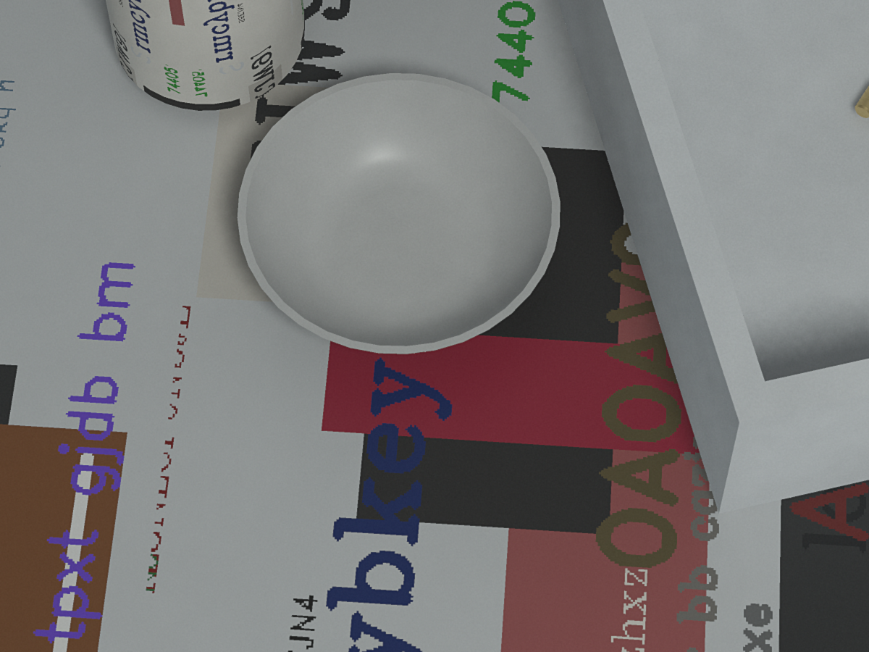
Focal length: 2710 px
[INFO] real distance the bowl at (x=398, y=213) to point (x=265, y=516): 5.1 in
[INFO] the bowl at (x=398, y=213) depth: 39.5 in
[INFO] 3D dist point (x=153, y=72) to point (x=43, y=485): 6.4 in
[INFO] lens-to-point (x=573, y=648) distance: 36.6 in
